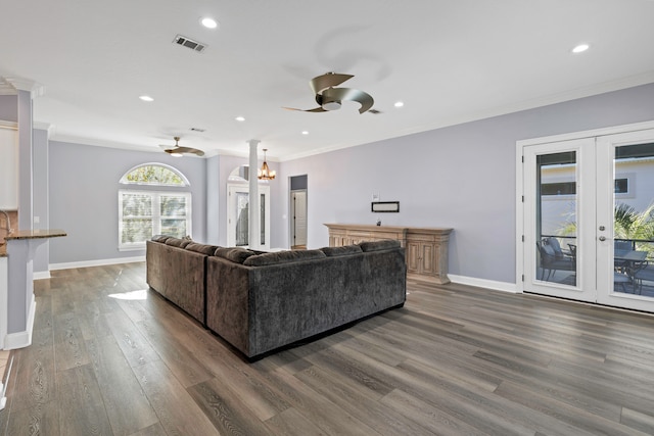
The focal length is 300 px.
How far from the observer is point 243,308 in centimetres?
262

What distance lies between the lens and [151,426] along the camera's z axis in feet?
5.95

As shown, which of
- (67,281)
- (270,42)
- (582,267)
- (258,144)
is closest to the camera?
(270,42)

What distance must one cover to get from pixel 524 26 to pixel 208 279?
385cm

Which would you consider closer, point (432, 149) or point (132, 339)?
point (132, 339)

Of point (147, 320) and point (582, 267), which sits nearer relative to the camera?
point (147, 320)

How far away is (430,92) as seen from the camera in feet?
13.8

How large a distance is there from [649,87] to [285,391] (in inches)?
210

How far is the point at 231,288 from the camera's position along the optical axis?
2.80 metres

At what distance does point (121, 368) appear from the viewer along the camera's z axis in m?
2.49

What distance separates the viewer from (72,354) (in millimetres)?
2725

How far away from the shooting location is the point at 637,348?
2.83 m

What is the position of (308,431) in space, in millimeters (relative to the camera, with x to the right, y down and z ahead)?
(-111, 1251, 1775)

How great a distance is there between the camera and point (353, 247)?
353cm

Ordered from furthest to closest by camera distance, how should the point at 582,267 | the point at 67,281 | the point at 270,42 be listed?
the point at 67,281 > the point at 582,267 > the point at 270,42

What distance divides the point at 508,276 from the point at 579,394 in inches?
116

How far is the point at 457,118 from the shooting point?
533 cm

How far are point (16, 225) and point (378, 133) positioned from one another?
20.0 ft

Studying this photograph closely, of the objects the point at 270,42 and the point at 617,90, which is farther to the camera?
the point at 617,90

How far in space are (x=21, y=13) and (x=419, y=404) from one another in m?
4.32

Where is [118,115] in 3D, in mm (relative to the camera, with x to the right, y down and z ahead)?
(-3574, -1748, 5184)

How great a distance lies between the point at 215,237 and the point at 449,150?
6.23 metres

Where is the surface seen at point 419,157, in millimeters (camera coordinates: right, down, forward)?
(1819, -1186, 5961)
